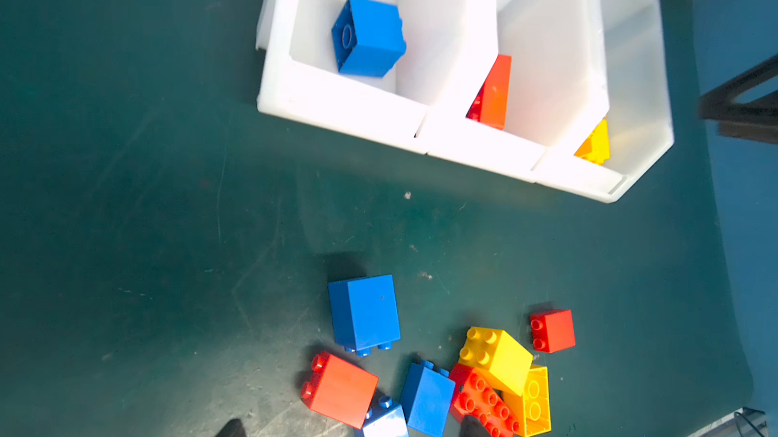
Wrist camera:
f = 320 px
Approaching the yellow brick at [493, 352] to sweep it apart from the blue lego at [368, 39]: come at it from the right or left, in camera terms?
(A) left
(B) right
A
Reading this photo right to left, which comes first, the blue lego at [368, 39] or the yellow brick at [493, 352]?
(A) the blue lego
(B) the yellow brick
B
